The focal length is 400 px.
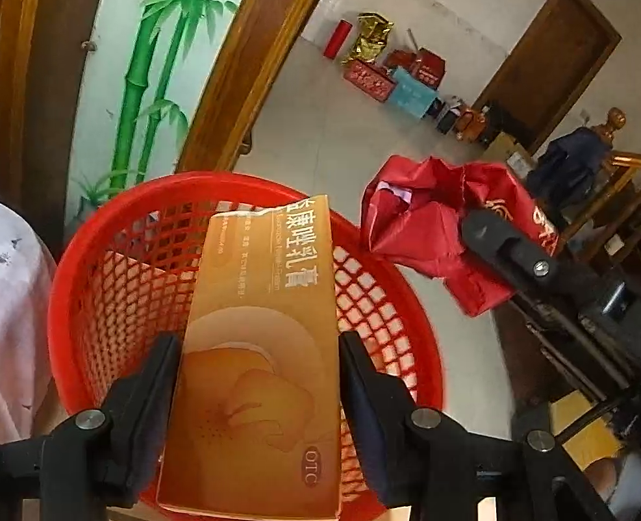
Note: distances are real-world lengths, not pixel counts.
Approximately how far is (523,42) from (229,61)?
413.2 centimetres

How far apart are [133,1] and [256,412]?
1.639ft

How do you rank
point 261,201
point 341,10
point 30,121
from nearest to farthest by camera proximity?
point 261,201 < point 30,121 < point 341,10

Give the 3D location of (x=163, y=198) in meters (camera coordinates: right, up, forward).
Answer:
(-0.090, 0.036, 0.215)

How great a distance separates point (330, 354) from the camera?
0.102 meters

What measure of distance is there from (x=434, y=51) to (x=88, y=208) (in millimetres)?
3741

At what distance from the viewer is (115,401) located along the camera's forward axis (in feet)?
0.247

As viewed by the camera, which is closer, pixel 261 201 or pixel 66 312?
pixel 66 312

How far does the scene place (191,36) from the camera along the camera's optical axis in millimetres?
412

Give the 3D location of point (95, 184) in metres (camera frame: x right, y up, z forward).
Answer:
(-0.373, 0.125, 0.582)

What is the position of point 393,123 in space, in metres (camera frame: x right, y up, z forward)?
(0.609, 1.085, 3.060)

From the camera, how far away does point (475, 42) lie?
3314mm

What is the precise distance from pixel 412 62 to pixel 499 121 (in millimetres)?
1133

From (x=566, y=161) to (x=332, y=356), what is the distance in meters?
2.331

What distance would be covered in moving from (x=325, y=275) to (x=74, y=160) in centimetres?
61.1

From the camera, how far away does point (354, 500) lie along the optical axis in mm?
158

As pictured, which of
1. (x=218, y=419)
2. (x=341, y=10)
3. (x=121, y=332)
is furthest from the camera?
(x=341, y=10)

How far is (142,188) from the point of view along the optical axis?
0.205 metres

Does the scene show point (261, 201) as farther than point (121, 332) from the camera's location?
Yes

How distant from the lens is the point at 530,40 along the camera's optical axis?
3.179m

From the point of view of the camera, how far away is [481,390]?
1620mm

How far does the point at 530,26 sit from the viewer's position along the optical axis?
3079 mm

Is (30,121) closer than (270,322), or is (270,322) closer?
(270,322)
